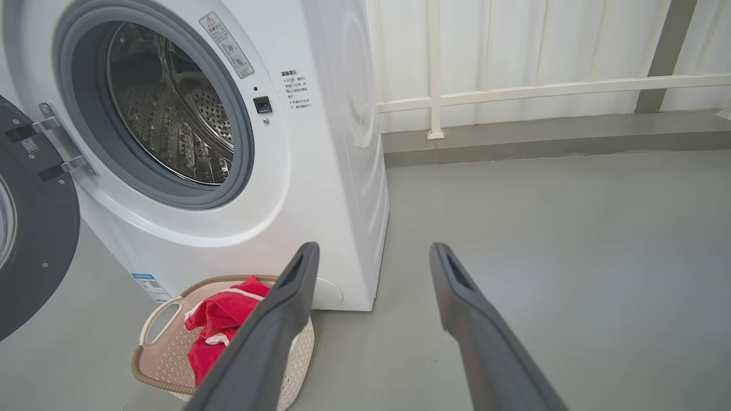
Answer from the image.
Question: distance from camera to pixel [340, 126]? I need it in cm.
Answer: 43.5 cm.

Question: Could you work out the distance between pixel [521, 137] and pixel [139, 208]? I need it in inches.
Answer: 51.8 in.

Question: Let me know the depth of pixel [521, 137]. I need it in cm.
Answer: 116.6 cm.

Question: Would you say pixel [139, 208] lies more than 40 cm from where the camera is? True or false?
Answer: True.

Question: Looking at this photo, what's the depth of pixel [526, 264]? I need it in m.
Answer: 0.704 m.

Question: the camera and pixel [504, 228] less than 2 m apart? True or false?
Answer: True.

